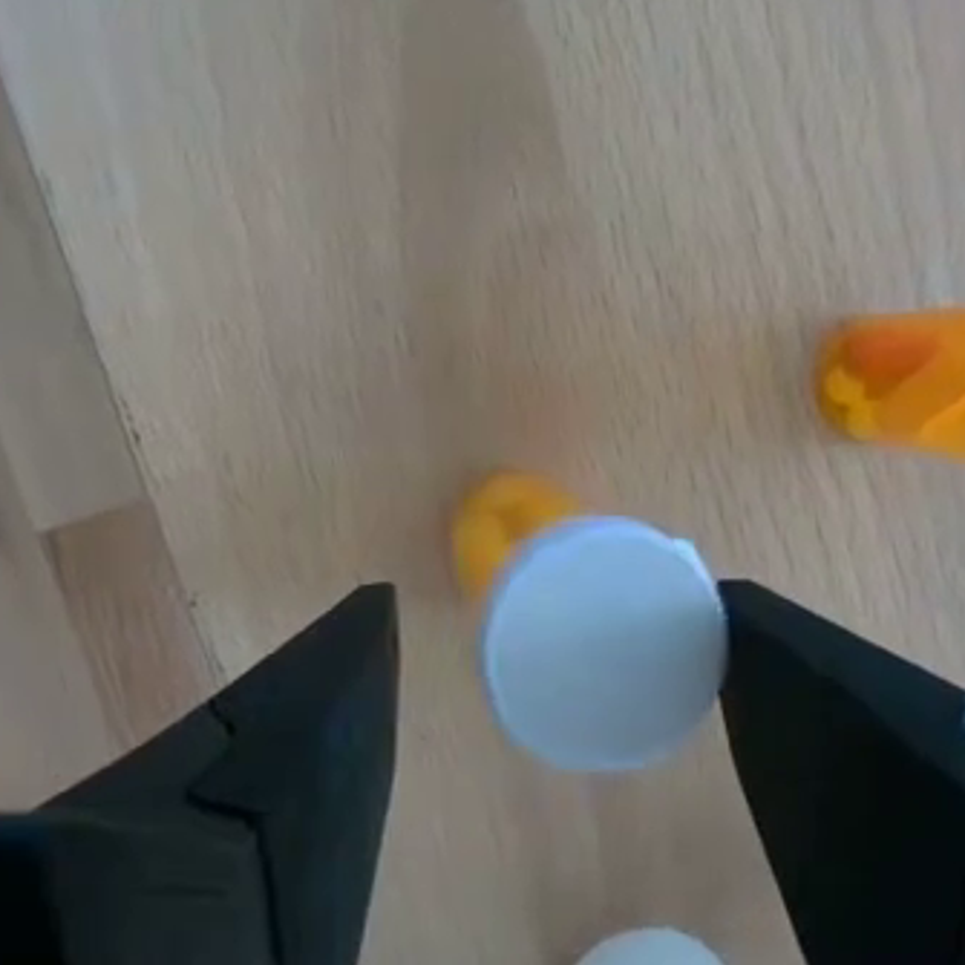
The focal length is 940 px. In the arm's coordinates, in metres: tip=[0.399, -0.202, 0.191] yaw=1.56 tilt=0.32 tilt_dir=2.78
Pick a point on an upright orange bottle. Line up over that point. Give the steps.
Upright orange bottle: at (580, 626)
Going straight down, the gripper lands at: (571, 617)
Error right in the image ≈ -0.003 m
Error up in the image ≈ 0.003 m
Image right, in the arm's axes = (cos(yaw), sin(yaw)) = (cos(1.56), sin(1.56)) = (0.011, 1.000)
Image up, in the arm's axes = (-sin(yaw), cos(yaw)) = (-1.000, 0.011)
Move = error right · image right + error up · image up = -0.003 · (0.011, 1.000) + 0.003 · (-1.000, 0.011) = (-0.003, -0.003) m
Goal = tip + move = (0.399, -0.202) + (-0.003, -0.003) = (0.396, -0.205) m
Length of the move = √((-0.003)² + (-0.003)²) = 0.004 m
Lined up before moving (within 0.02 m)? 0.004 < 0.02, so yes
